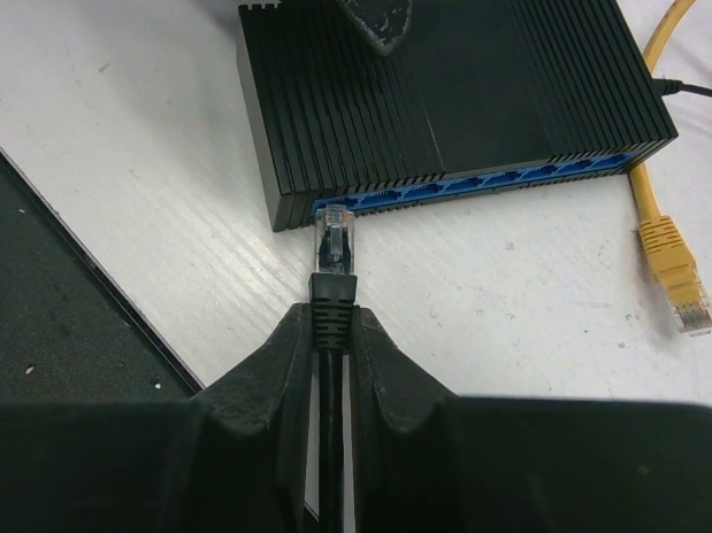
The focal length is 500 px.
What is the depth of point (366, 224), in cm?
16.9
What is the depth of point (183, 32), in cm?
17.9
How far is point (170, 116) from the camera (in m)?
0.168
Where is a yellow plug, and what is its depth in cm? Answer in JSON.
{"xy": [672, 262], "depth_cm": 17.2}
